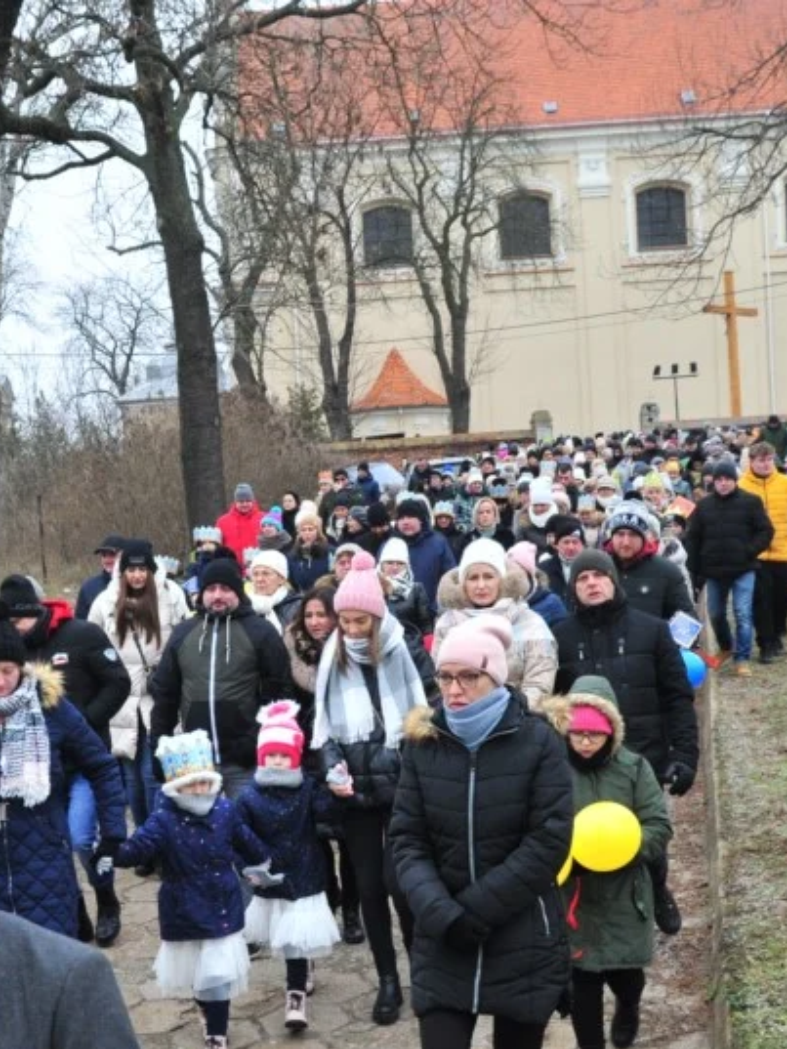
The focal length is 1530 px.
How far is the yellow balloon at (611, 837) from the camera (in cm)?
573.8
